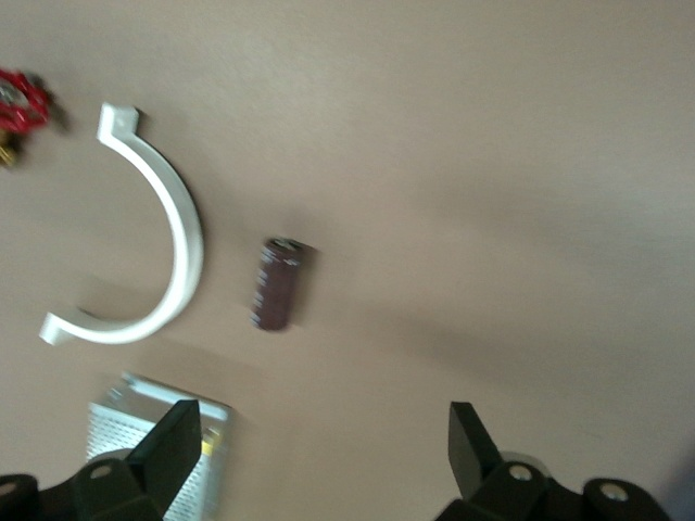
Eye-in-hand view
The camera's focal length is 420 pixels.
(1) Moving forward 200 mm along where it's aimed, does the hand stay short of the capacitor?
Solution: no
(2) Is the target, the capacitor, left or right of where the fingers are?
Solution: left
(3) tell me up or down in the wrist image to point at the capacitor
Solution: up
